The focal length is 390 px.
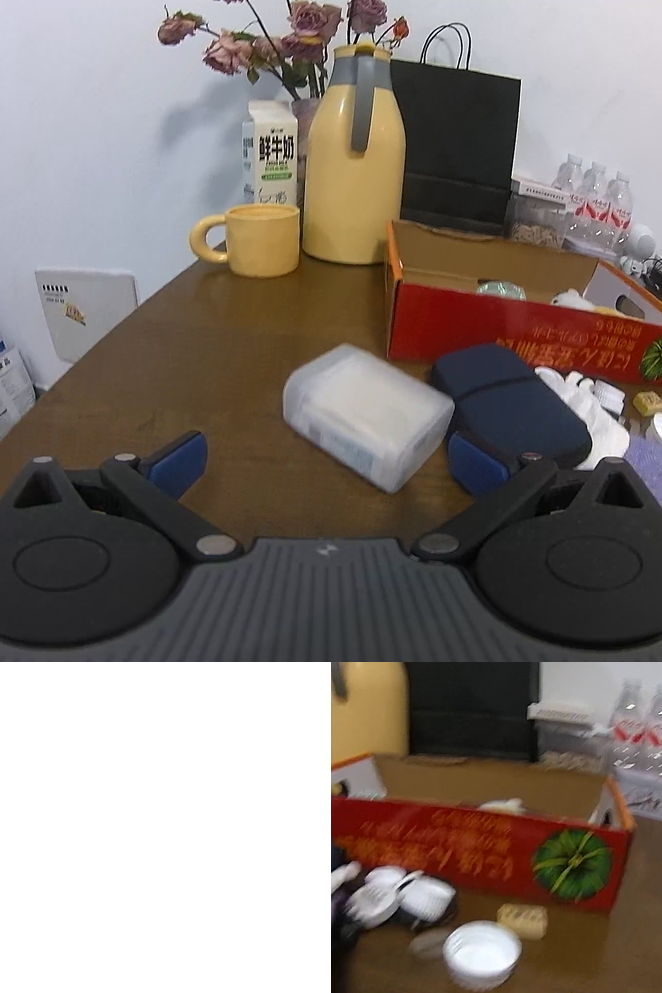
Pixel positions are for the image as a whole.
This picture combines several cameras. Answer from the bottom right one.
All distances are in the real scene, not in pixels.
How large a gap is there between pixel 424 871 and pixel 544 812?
0.236 meters

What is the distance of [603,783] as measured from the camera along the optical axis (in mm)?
472

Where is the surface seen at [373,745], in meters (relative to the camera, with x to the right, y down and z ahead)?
(-0.177, -0.127, 0.547)

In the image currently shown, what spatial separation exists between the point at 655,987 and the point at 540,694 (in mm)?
601

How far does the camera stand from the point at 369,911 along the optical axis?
0.242 meters

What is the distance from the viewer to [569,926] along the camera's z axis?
0.881 feet

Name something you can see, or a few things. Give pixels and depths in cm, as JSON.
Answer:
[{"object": "white cap", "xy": [482, 954], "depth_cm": 20.3}, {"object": "beige block", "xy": [523, 921], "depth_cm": 25.1}, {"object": "red cardboard box", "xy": [445, 851], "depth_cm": 29.6}]

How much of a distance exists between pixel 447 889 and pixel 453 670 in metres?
0.480

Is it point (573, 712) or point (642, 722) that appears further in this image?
point (642, 722)

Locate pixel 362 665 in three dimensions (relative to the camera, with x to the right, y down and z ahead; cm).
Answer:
(-18.4, -24.8, 50.8)

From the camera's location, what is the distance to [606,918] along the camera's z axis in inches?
11.16

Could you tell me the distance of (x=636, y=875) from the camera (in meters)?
0.368

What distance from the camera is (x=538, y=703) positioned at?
669mm

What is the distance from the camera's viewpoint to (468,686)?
2.045ft

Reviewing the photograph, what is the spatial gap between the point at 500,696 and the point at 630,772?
238 millimetres

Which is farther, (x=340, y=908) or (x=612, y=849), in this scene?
(x=612, y=849)

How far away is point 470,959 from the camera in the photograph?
0.200 metres

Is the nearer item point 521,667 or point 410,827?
point 410,827
